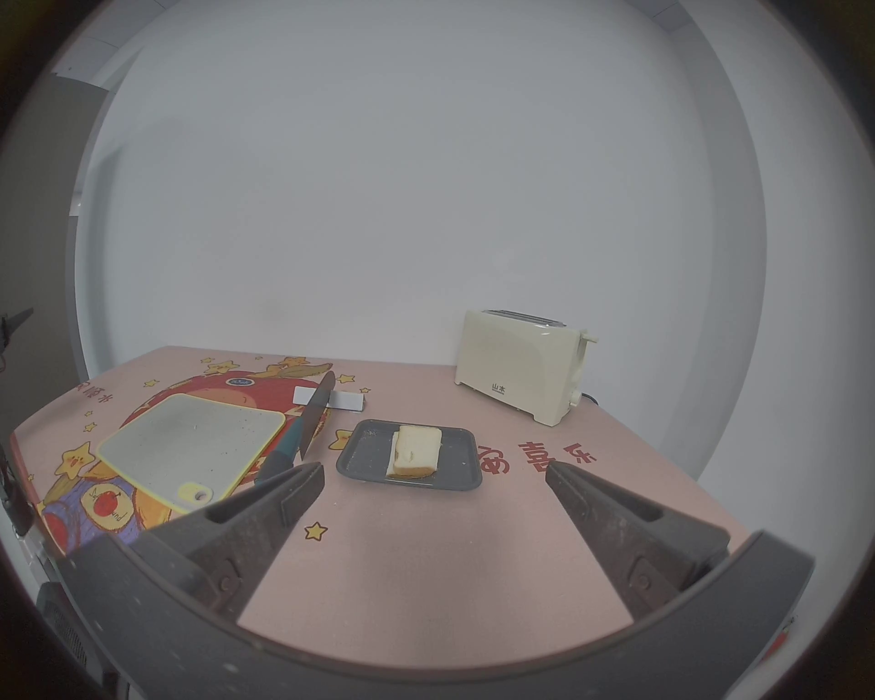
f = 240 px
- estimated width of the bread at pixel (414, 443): 5 cm
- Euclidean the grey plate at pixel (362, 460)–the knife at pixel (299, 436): 8 cm
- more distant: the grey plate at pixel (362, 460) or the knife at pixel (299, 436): the grey plate
